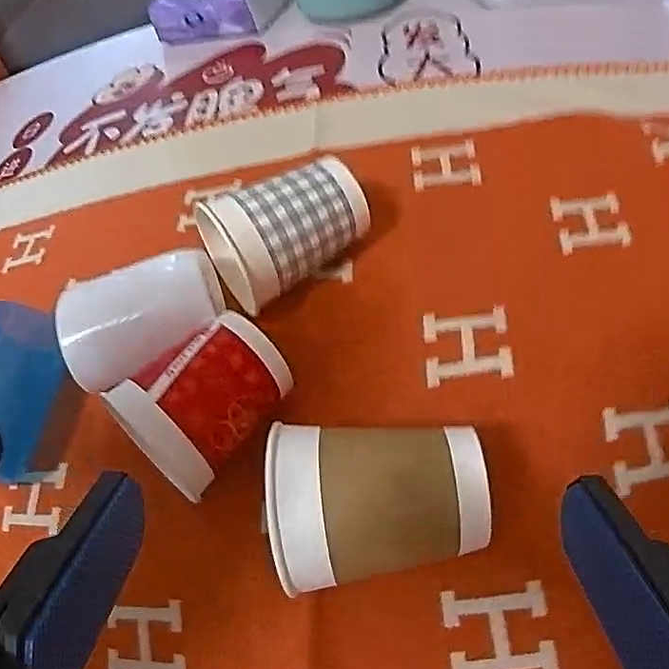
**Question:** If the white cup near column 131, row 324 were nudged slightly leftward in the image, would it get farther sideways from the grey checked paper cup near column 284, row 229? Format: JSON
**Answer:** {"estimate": "yes"}

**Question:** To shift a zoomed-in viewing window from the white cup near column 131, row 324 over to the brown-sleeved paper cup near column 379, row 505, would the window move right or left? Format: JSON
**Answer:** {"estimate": "right"}

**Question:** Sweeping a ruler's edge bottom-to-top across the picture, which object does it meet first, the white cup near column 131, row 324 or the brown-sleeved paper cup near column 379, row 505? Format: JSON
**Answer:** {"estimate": "the brown-sleeved paper cup"}

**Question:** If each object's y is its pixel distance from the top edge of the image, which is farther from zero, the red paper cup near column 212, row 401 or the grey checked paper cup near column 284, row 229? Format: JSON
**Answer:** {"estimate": "the red paper cup"}

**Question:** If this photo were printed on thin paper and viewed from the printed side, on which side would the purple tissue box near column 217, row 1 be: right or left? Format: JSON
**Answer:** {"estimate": "left"}

